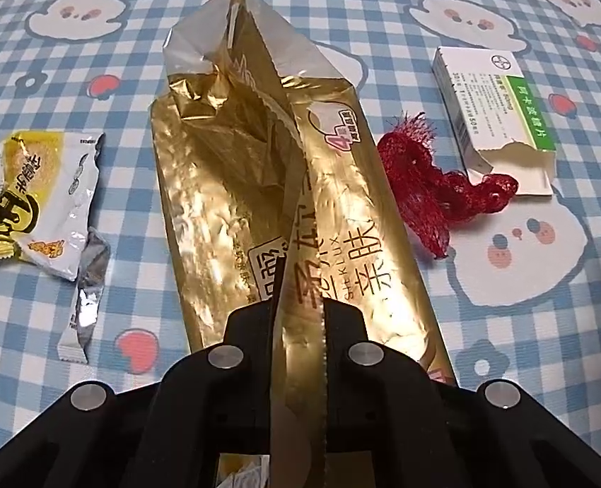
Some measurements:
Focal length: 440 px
Q: Give the depth of point <96, 393> relative to the camera. (in mm)
A: 70
Q: How far off is point <323, 116> from whoever took this picture in mm?
A: 159
Q: i need the depth for point <367, 23>
(in mm)
A: 305
Q: Does point <287, 73> appear deeper in the image than point <449, 193>?
A: no
Q: How far is point <567, 72> from where the picture was taken in mm?
A: 297
Q: what is distance between point <567, 72> and point <96, 393>
(in mm)
A: 385
Q: Distance of point <367, 23> relative to point <323, 116> in mm?
A: 195
Q: Please compute the straight-line distance between point <220, 200> and point <287, 73>. (in mm)
A: 54
